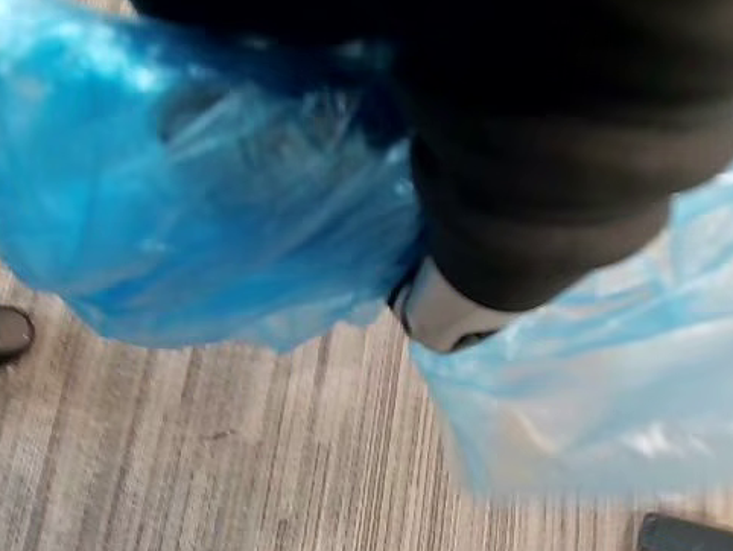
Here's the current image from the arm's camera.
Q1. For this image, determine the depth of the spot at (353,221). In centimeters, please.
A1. The spot at (353,221) sits about 9.4 centimetres away.

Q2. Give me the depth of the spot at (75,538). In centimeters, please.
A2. It's 47.8 centimetres away.

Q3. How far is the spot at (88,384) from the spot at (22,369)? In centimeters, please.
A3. About 6.4 centimetres apart.

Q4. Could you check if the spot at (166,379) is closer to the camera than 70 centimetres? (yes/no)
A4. yes

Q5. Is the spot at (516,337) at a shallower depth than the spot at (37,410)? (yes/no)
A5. yes

